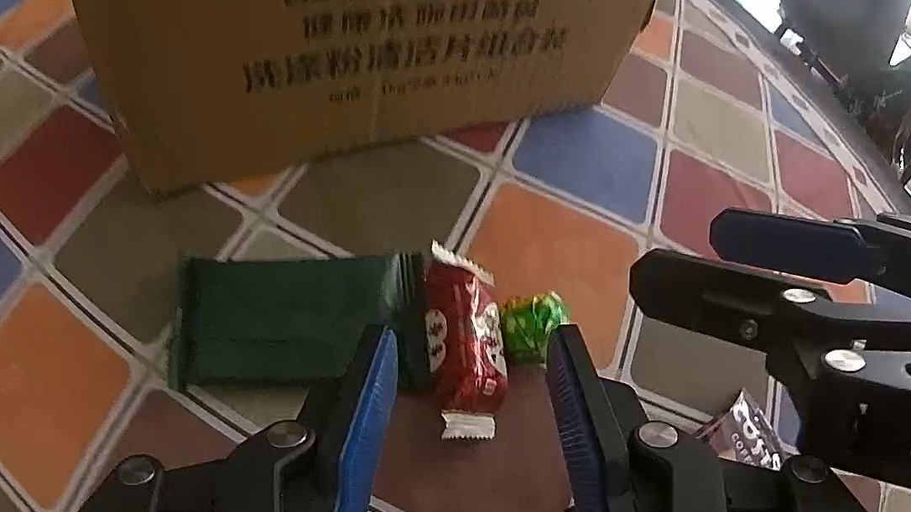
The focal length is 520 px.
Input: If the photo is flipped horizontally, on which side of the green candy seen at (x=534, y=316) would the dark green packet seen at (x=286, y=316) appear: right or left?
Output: right
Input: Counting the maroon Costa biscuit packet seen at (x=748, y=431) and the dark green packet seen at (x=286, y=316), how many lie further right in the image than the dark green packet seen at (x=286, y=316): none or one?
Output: one
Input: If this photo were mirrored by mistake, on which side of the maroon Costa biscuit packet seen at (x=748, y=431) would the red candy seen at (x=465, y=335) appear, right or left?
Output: right
